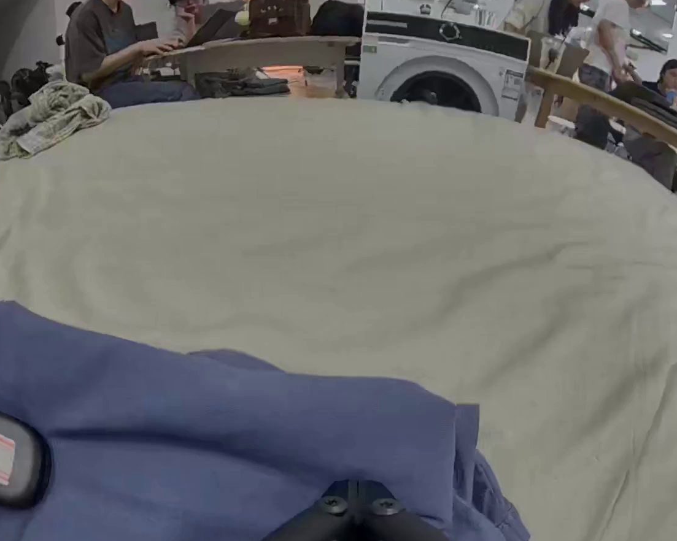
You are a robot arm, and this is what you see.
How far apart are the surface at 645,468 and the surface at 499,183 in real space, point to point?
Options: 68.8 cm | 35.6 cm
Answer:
35.6 cm
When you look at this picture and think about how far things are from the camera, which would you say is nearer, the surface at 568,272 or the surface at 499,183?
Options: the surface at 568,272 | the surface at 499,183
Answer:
the surface at 568,272
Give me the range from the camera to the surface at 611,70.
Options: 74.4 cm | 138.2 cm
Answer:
138.2 cm
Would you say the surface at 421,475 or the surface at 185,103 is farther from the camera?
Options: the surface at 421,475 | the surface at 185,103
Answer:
the surface at 185,103
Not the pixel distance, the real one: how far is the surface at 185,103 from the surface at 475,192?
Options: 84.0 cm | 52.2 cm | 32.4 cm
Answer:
84.0 cm
